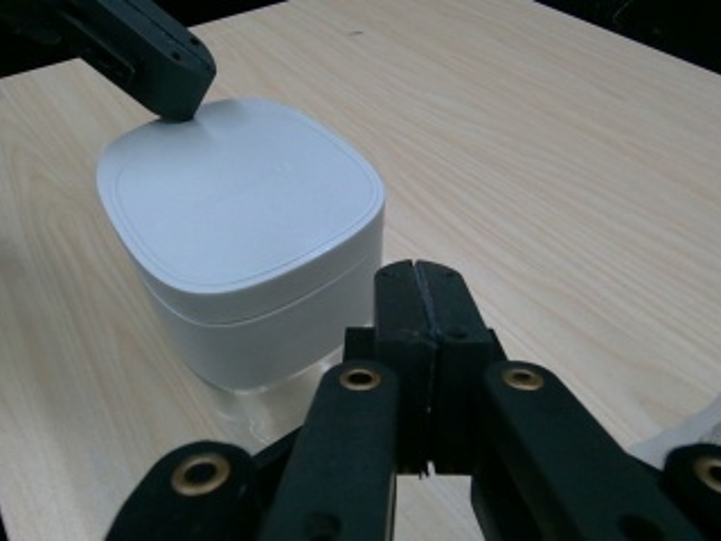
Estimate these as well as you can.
Prompt: How far is the spot at pixel column 203, row 429 from me, looking through this camera?
Response: 0.215 m.

Prompt: what depth is the box near column 244, row 231 at
Response: 0.133 m.

Prompt: From the camera, how far is the spot at pixel column 490, row 37?
Response: 0.480 m.

Prompt: Of the spot at pixel column 300, row 249 and the spot at pixel column 413, row 512, which has the smaller depth?
Response: The spot at pixel column 300, row 249.

Prompt: I want the one farther from the camera, the spot at pixel column 260, row 48 or the spot at pixel column 298, row 228.
Response: The spot at pixel column 260, row 48.

Prompt: How far is the spot at pixel column 366, row 86 from me, looking through this camera?
Response: 0.412 m.

